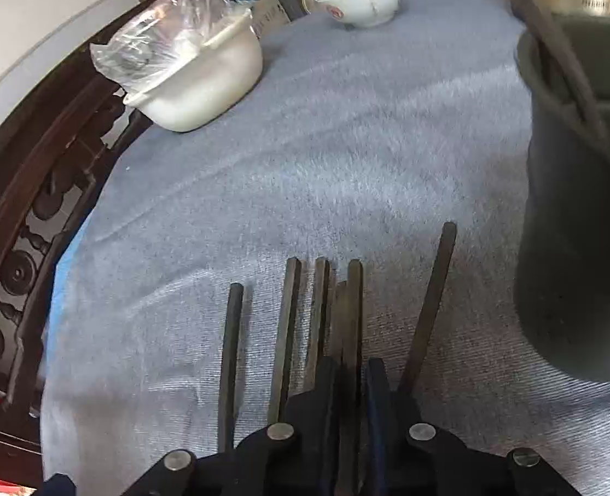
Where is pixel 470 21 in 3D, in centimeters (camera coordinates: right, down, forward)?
(16.1, -24.3, 26.2)

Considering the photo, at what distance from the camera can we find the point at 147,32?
261 millimetres

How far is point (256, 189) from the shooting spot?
0.23m

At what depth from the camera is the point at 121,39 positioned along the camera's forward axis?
262mm

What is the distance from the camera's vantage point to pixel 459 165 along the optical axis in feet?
0.54

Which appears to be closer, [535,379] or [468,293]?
[535,379]

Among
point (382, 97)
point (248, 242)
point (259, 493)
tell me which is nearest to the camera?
point (259, 493)

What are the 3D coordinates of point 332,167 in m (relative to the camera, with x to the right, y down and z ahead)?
(0.016, -0.051, 0.207)

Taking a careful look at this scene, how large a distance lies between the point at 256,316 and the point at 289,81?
257mm

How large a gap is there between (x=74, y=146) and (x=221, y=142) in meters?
0.30

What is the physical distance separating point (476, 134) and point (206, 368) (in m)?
0.20

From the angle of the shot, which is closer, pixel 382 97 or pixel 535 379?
pixel 535 379

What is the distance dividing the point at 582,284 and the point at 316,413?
0.248 ft

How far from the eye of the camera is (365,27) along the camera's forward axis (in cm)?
33.7

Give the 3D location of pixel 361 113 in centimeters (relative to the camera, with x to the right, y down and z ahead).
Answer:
(3.8, -9.8, 22.8)

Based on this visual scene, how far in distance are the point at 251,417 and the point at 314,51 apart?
14.77 inches

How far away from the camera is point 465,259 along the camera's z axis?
13.4cm

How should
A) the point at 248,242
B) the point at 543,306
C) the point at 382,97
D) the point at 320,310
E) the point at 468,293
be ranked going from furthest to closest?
1. the point at 382,97
2. the point at 248,242
3. the point at 320,310
4. the point at 468,293
5. the point at 543,306

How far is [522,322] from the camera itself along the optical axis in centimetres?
10.4

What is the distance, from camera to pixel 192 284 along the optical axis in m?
0.21

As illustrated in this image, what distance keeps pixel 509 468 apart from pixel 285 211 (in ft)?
0.58

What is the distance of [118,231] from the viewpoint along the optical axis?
313 millimetres

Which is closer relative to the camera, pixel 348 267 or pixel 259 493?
pixel 259 493
